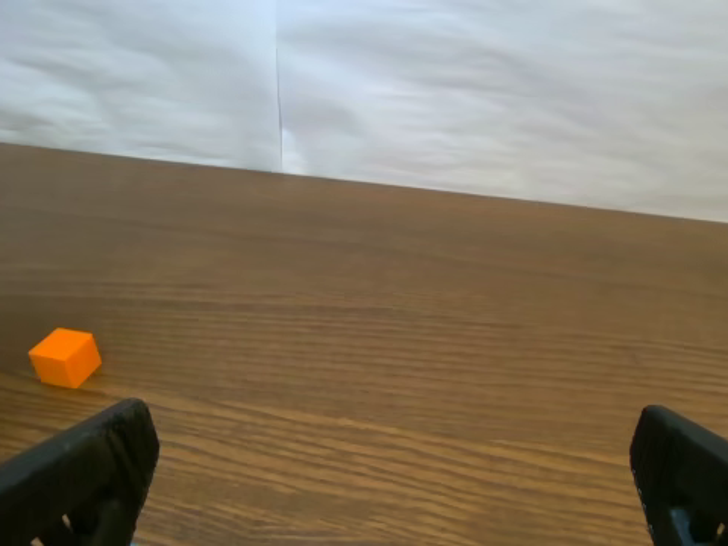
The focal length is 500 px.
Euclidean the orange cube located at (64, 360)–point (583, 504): 32.2 cm
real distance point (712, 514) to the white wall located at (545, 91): 53.9 cm
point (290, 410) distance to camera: 31.9 cm
